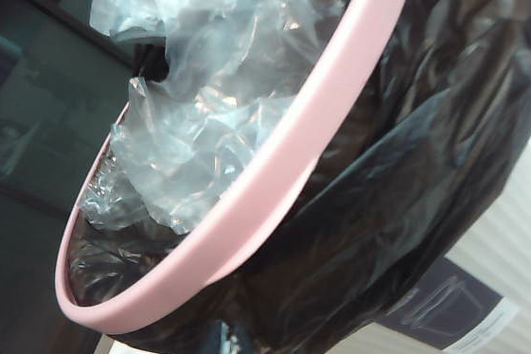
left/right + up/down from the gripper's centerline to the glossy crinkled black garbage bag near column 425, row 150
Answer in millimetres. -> 54 mm to the right; 21 mm up
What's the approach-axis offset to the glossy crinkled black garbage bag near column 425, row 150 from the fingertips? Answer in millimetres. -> around 47 mm
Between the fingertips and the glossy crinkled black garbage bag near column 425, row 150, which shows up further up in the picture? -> the glossy crinkled black garbage bag near column 425, row 150
